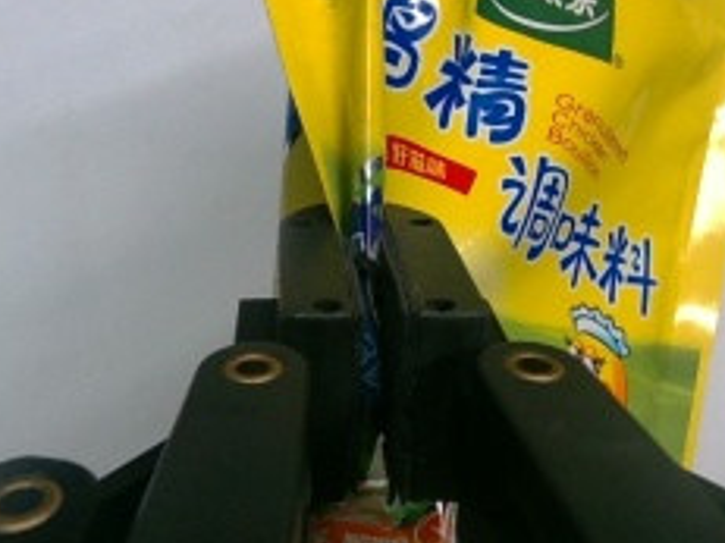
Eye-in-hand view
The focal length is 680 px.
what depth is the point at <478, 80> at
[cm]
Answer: Approximately 13.6 centimetres
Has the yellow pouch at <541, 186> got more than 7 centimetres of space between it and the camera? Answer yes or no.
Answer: Yes
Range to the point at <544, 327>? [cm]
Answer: Approximately 13.9 centimetres
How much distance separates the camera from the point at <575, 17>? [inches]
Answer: Approximately 5.8 inches
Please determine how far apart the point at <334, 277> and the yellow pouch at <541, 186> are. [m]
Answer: Approximately 0.064 metres
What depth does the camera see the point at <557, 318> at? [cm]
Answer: Approximately 14.1 centimetres
